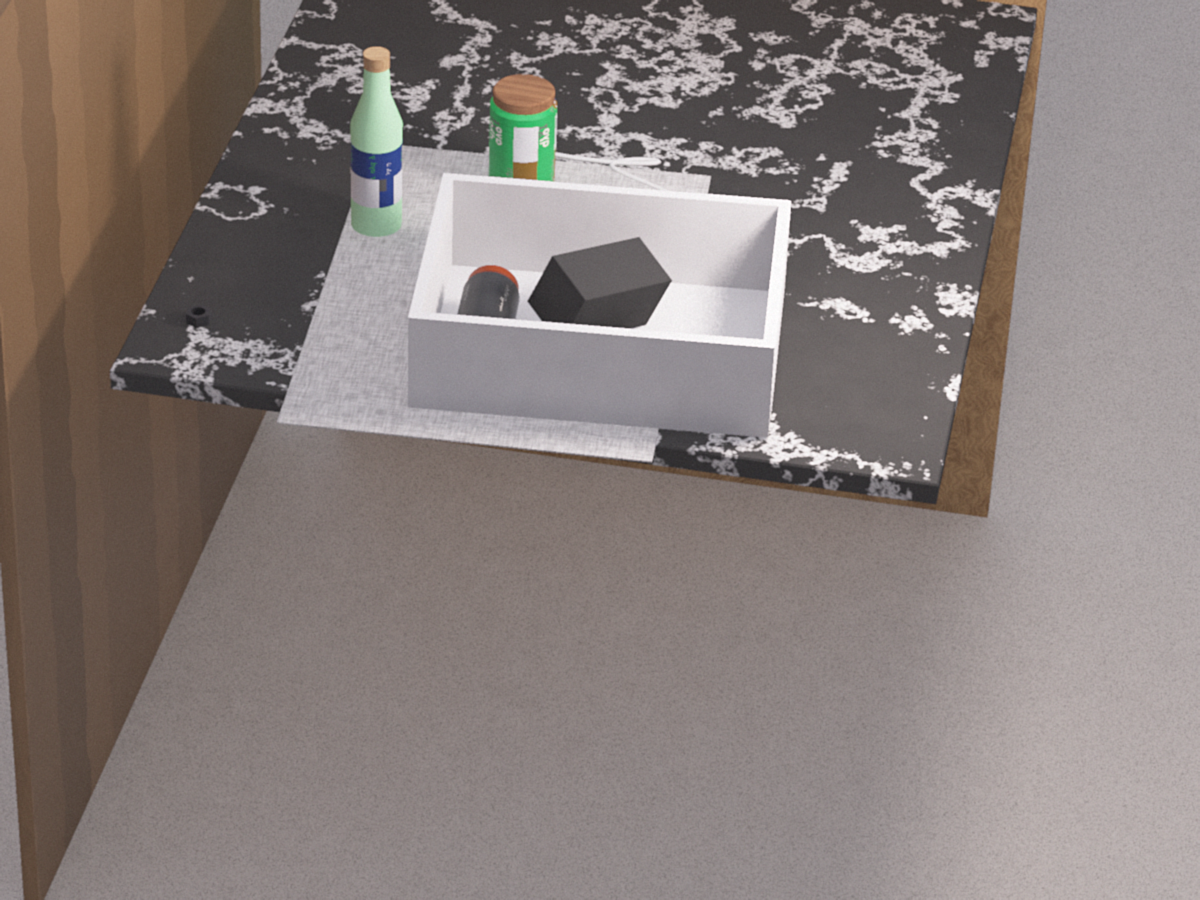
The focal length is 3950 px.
Measured in 3D, the distance from the bottle at (376, 152) to point (1147, 85) is 2.4 m.
The camera is separated from the box at (601, 286) by 4.4 m.
The jar at (523, 129) sits 4.6 m from the camera.
Measured from the camera, the bottle at (376, 152) is 4.6 m away.
Point (89, 392) sits 4.8 m from the camera.
In this photo, of point (832, 645) and point (634, 339), the more distant one is point (832, 645).
